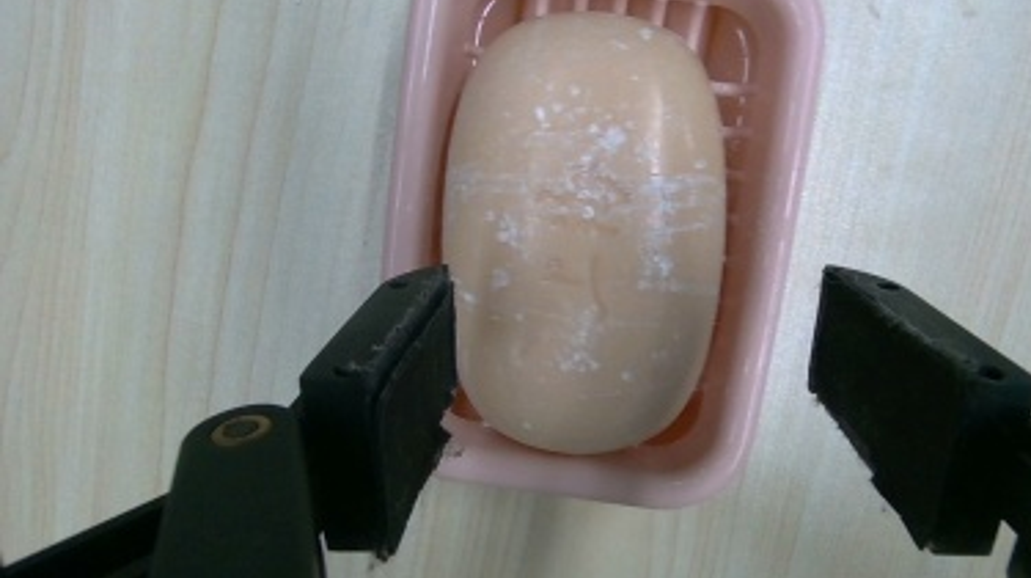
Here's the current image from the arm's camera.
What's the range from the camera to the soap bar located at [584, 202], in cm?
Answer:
11.4 cm
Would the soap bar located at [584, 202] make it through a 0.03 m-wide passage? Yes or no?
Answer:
No
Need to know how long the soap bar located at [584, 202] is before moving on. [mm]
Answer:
89 mm
